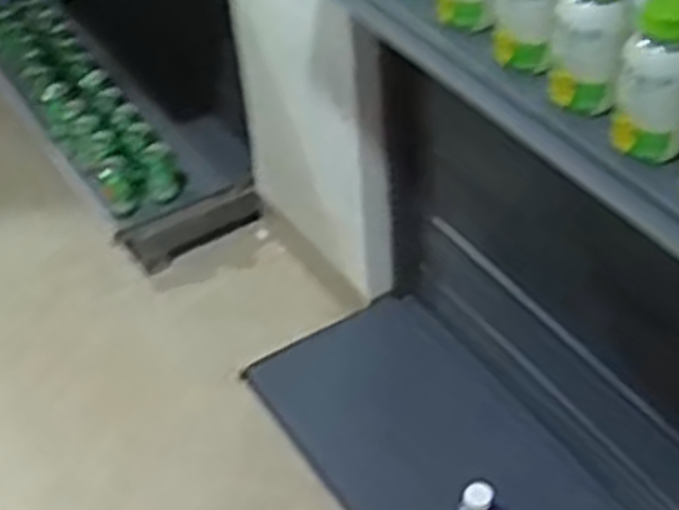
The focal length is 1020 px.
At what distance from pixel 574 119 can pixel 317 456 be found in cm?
99.9

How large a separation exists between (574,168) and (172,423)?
3.970 ft

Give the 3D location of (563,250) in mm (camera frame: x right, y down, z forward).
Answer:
(331, -7, 1484)

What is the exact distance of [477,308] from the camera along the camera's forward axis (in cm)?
180.4

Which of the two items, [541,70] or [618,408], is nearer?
[541,70]

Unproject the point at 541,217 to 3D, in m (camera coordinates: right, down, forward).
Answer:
(0.305, -0.056, 1.517)

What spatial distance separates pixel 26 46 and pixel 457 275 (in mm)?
1384

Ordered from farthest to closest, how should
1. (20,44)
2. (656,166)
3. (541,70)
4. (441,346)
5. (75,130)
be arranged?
(20,44)
(75,130)
(441,346)
(541,70)
(656,166)

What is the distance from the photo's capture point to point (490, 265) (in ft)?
5.692

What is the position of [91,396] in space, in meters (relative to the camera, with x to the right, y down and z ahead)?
(-0.441, 0.255, 1.906)

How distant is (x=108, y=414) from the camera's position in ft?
6.180

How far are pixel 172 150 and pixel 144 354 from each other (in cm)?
52.5

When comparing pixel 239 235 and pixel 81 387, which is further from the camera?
pixel 239 235

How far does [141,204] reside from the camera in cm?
221.6

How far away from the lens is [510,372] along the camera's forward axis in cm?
175.0

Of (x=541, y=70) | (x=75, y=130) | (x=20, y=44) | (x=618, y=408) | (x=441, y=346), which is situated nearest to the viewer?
(x=541, y=70)

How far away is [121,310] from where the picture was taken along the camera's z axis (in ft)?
6.859

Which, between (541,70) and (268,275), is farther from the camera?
(268,275)

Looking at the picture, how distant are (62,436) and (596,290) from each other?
0.986m

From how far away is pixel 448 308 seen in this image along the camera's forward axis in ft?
6.274

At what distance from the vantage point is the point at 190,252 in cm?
237.8

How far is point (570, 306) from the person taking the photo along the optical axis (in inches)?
60.65

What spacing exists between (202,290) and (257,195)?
32.7cm
